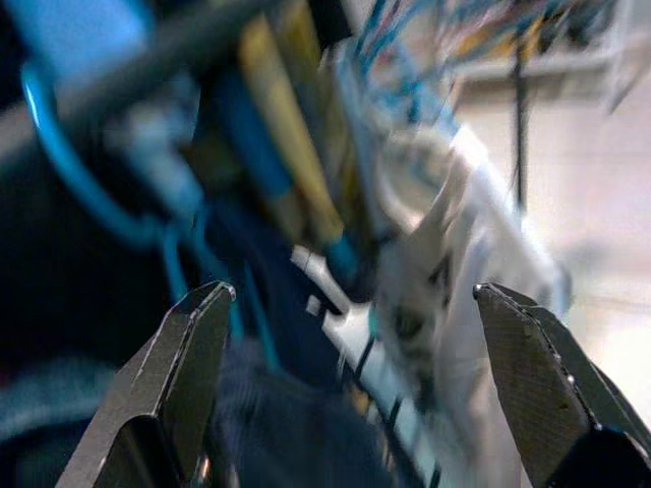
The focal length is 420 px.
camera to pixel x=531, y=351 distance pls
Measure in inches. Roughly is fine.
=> 3 inches
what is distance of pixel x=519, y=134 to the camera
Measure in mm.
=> 747 millimeters
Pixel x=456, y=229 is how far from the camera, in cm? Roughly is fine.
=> 31 centimeters
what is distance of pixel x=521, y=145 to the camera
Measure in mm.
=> 756 millimeters
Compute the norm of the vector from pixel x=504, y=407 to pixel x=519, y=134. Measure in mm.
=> 755 millimeters
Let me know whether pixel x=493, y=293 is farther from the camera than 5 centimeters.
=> yes
